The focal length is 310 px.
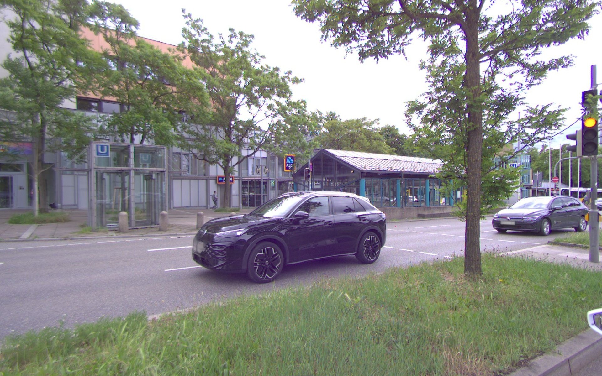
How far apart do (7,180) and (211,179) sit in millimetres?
14330

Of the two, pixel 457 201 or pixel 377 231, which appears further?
pixel 377 231

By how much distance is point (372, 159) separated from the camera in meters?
21.8

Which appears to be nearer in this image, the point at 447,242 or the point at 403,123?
the point at 403,123

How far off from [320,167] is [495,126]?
1652 centimetres

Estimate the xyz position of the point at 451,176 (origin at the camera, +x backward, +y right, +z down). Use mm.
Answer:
(-4676, 2247, -206)

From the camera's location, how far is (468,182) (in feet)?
14.2

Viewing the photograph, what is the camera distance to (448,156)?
506 cm

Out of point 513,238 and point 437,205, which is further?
point 437,205

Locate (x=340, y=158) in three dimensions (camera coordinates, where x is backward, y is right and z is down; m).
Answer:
(-20.00, 2.40, -1.99)

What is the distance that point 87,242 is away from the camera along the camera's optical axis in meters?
10.0

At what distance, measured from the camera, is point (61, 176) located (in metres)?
22.9

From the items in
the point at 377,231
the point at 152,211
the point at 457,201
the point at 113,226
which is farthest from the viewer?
the point at 152,211

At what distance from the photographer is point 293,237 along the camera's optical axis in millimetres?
5955

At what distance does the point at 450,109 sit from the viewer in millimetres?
4112

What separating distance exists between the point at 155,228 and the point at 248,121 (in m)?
13.0

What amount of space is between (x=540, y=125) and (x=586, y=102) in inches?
19.4

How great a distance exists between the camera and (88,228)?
1221cm

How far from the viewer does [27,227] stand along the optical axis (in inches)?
492

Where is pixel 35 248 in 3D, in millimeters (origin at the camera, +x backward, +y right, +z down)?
(-8812, -7651, 1597)

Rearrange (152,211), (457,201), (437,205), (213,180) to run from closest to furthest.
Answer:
(457,201), (152,211), (437,205), (213,180)

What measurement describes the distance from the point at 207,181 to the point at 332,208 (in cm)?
2468

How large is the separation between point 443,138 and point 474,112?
1.00 metres
